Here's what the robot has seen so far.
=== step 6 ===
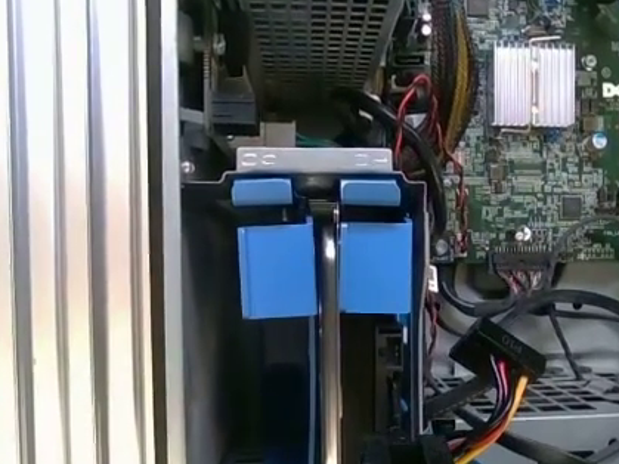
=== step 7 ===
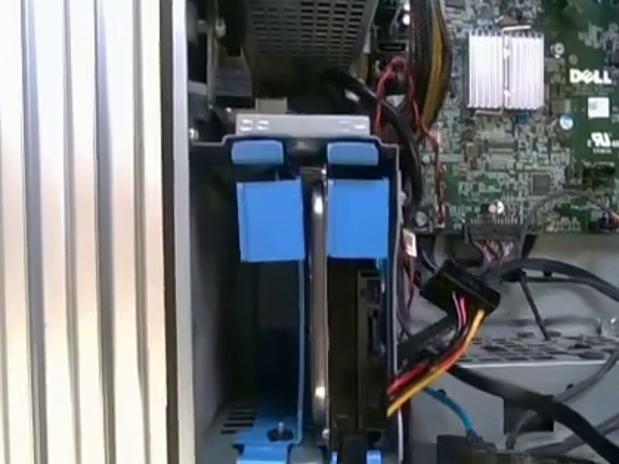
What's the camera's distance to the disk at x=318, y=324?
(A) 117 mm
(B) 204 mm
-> B
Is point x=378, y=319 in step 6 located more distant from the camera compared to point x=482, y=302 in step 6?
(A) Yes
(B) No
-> B
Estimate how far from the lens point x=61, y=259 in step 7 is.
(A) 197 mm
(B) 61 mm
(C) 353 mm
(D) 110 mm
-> C
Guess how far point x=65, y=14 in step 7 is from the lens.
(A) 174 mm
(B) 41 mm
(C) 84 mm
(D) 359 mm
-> D
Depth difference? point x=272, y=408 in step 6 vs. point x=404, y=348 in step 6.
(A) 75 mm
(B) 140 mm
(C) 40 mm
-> B
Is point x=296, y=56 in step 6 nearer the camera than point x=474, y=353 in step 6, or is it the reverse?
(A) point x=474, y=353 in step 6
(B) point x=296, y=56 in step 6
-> A
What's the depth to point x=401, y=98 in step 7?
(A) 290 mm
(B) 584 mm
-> A
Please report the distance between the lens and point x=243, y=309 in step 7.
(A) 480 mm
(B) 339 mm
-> B
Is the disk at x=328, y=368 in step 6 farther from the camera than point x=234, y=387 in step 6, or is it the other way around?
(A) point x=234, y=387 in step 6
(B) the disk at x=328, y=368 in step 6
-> A
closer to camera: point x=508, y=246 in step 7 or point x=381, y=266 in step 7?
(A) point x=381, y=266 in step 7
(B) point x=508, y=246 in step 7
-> A
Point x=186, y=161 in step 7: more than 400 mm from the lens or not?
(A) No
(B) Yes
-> A
